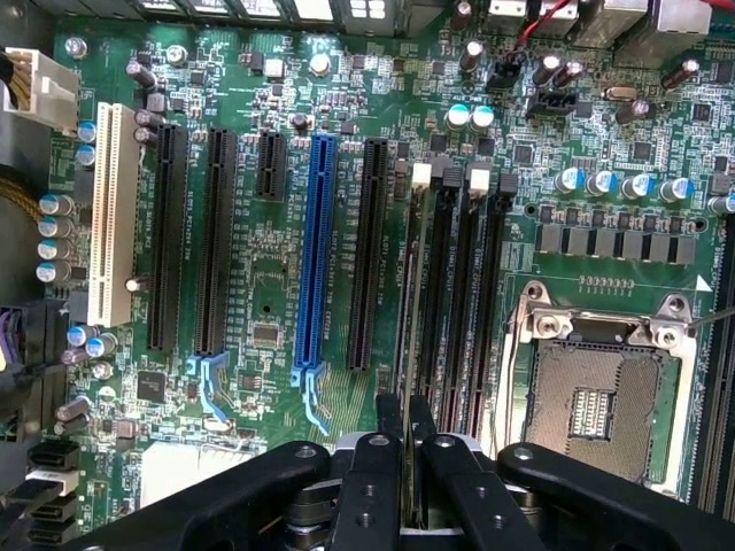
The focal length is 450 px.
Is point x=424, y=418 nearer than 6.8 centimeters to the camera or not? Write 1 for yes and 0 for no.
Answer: 0
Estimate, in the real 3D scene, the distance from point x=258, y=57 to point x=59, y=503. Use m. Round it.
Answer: Just about 0.20 meters.
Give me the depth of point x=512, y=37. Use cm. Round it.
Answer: Estimated at 18 centimeters.
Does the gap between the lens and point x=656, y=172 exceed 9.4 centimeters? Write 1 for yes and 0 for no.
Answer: 1
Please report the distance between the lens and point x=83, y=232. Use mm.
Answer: Roughly 187 millimeters from the viewpoint.
